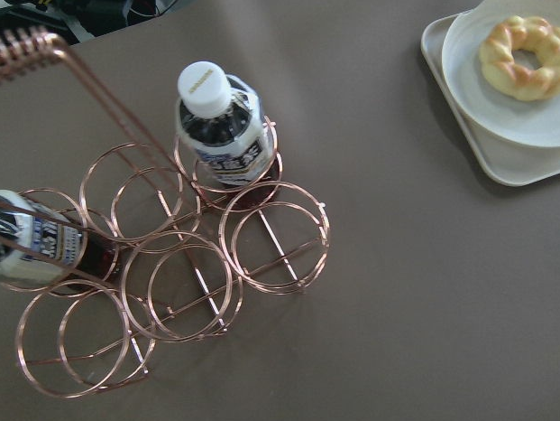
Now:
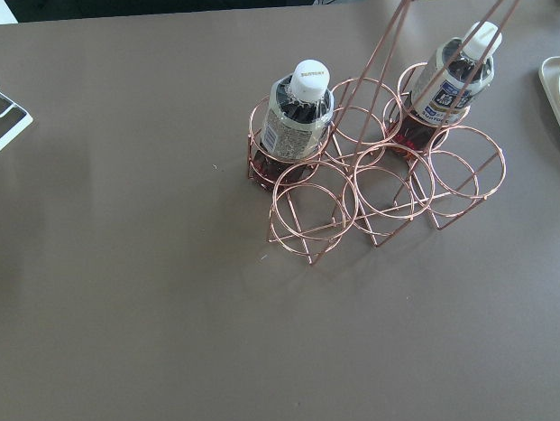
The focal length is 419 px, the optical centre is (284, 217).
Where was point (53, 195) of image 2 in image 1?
out of view
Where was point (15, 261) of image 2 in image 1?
out of view
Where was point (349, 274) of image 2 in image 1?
[196, 376]
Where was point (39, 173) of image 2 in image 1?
out of view
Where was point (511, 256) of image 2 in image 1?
[402, 307]
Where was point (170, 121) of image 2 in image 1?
out of view
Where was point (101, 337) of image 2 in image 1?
out of view
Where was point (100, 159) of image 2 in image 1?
out of view
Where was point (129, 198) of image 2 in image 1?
out of view
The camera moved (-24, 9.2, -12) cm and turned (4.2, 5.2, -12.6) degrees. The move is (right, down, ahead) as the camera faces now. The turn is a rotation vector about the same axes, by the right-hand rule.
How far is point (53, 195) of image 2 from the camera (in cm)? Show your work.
Match in image 1: out of view, so can't triangulate
Estimated depth: about 51.3 cm
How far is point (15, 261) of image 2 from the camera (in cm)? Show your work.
Match in image 1: out of view, so can't triangulate
Estimated depth: about 48.2 cm
